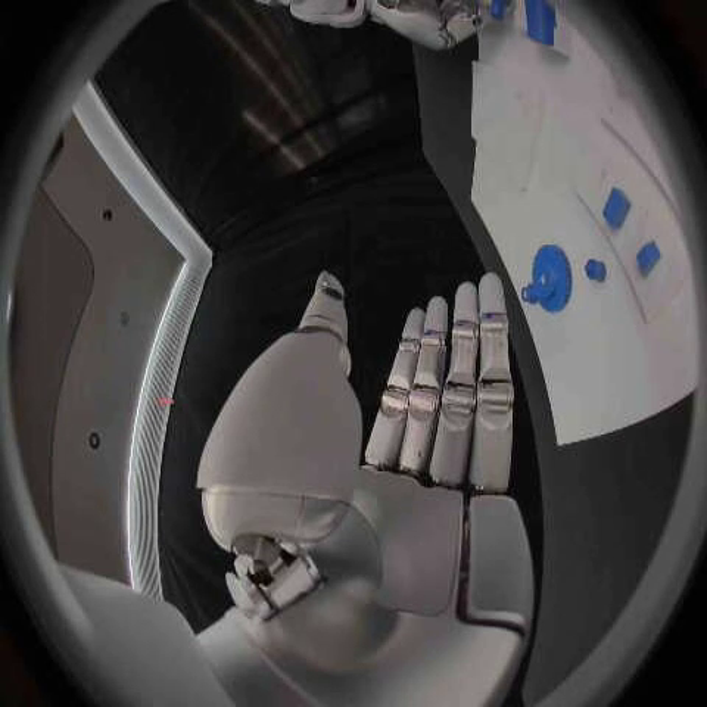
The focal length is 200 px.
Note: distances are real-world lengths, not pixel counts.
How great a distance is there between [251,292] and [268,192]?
1.939 ft

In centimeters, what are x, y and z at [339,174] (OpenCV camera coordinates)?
(-10.3, -89.5, 103.5)

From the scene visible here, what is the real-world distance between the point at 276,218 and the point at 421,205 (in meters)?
0.995

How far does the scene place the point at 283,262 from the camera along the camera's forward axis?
1.046 m

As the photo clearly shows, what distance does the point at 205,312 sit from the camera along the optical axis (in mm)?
1201

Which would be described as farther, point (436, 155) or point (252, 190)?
point (252, 190)

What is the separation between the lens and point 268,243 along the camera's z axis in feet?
3.807

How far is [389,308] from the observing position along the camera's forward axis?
760 mm

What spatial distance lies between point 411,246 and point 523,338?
2.239 ft

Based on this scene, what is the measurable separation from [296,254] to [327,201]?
363mm

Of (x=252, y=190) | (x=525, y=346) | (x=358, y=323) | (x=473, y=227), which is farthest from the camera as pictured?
(x=252, y=190)

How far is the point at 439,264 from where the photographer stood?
2.463ft

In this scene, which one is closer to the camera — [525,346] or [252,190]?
[525,346]

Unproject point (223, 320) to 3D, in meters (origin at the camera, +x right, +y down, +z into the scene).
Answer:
(-0.848, -0.174, 1.091)

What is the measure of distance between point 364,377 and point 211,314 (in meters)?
1.179

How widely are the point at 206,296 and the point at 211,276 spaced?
0.584 feet

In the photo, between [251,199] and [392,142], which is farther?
[251,199]

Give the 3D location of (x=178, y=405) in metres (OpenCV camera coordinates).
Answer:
(-1.225, 0.284, 1.031)

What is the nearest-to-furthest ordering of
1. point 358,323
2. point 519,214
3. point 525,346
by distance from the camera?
1. point 519,214
2. point 525,346
3. point 358,323

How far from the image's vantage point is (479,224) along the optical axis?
306mm

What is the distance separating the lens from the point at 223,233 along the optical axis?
4.267 feet

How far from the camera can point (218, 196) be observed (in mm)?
1057

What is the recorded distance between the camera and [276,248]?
1.116 m
